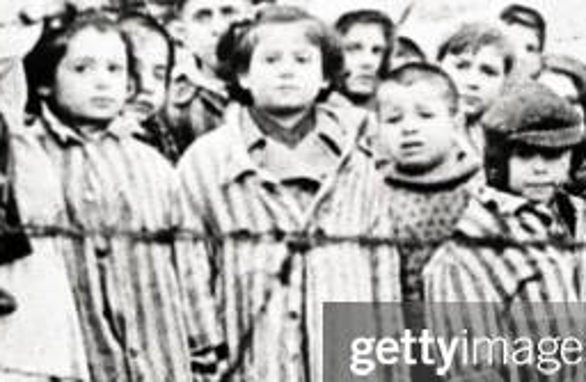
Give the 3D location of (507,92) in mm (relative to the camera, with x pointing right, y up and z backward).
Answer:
(422, 194, -3099)

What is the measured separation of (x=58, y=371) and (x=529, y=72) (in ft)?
3.95

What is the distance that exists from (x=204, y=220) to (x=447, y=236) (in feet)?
1.79

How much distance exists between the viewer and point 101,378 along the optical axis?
335 centimetres

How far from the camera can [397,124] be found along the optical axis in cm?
305

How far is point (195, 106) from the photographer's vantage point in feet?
10.7

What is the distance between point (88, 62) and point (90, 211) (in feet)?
1.07

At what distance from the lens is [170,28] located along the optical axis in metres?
3.29

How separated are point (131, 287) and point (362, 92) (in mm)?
666

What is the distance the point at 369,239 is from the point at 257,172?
489 millimetres

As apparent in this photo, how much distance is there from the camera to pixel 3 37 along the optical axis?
132 inches

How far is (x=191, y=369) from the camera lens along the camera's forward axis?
324 centimetres

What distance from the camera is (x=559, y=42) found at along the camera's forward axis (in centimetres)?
311

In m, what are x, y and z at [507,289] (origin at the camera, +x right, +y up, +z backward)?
(0.40, -0.18, -2.90)

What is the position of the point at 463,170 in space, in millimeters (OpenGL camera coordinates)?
(332, 40, -3047)

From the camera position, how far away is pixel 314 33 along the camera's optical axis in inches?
123

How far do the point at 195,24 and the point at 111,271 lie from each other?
0.57 m

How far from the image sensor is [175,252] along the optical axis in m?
3.25
